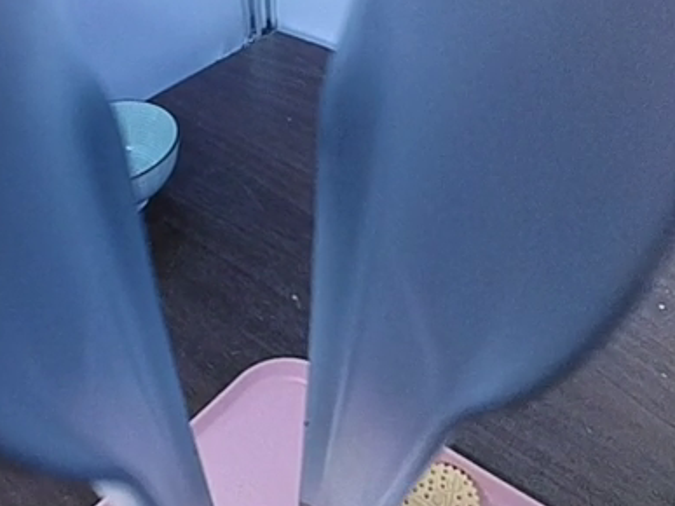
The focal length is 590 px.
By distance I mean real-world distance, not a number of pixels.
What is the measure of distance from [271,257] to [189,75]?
13.22 inches

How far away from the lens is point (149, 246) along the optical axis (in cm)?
41.8

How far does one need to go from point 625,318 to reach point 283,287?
0.24m

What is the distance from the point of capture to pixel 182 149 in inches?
19.66

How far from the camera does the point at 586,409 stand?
336 mm

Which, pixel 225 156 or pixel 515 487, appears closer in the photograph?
pixel 515 487

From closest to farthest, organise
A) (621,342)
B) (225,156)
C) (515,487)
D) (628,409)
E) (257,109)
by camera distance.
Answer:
(515,487)
(628,409)
(621,342)
(225,156)
(257,109)

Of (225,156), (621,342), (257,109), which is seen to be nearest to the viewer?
(621,342)

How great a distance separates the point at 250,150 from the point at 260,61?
0.16 meters

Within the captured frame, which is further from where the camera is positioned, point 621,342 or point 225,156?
point 225,156

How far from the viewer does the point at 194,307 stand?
1.250 feet

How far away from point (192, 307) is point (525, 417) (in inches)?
8.72

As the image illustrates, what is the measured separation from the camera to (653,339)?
0.37 meters

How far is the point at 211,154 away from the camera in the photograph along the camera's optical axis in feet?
1.63

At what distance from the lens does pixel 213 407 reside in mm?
319

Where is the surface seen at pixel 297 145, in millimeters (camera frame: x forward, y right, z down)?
(506, -34, -93)

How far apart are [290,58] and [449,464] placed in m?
0.47

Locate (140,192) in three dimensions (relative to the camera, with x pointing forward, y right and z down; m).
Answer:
(0.395, -0.137, -0.041)

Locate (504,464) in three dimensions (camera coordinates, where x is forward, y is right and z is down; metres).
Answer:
(0.312, 0.096, 0.119)

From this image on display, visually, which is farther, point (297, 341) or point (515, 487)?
point (297, 341)

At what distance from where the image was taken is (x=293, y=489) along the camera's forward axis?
0.30 meters

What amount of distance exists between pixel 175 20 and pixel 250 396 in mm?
441

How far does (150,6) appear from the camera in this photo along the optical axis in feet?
1.82
